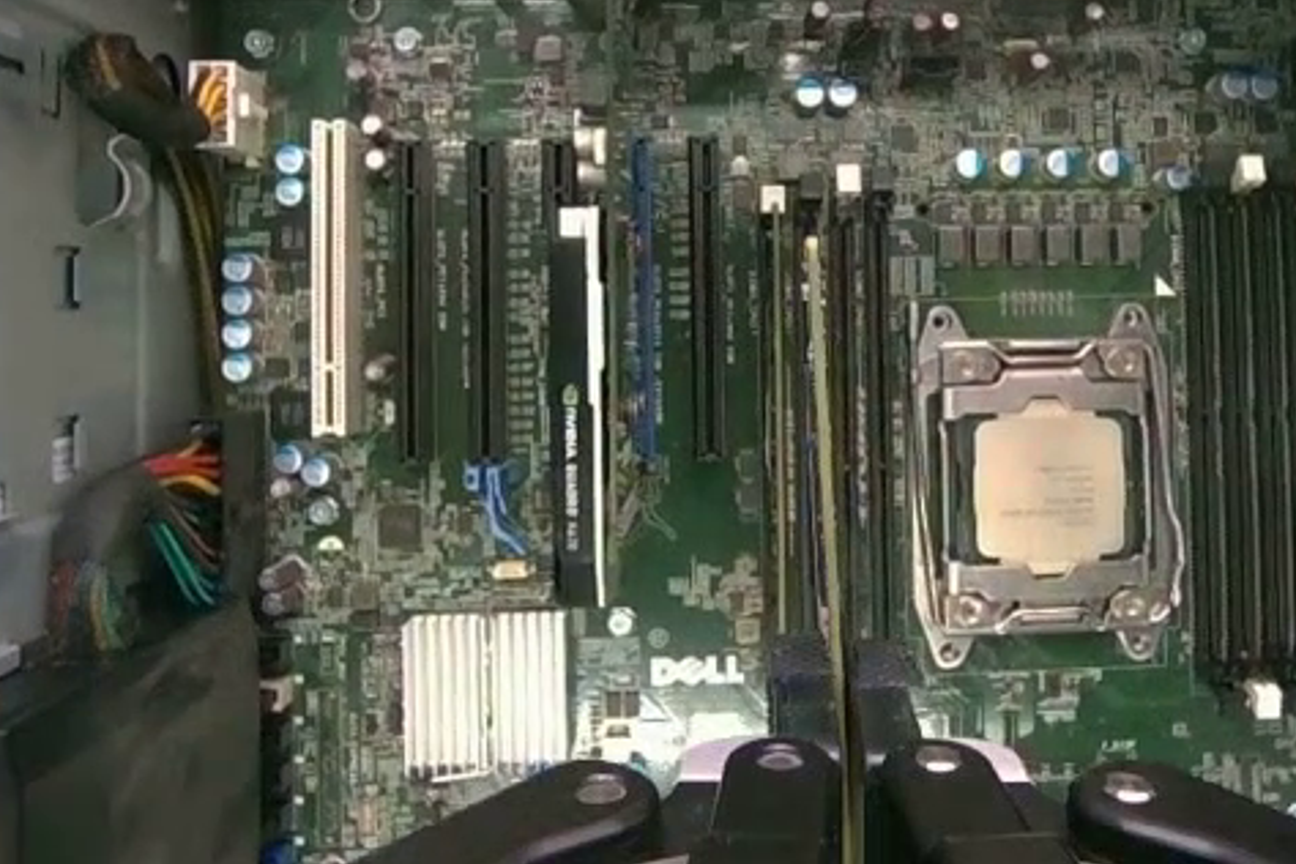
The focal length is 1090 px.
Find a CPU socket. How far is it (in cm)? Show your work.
Position in the image: (1043, 482)
Edge pixels: (1037, 341), (1050, 633)
Size in the image = √((1050 − 1037)² + (633 − 341)²) = 292 px
True size ≈ 8.3 cm
Depth = focal length × true size ÷ size in the image = 1090 × 8.3 ÷ 292 = 31.0 cm
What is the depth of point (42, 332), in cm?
23.3
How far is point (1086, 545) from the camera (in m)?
0.30
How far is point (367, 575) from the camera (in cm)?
30.0
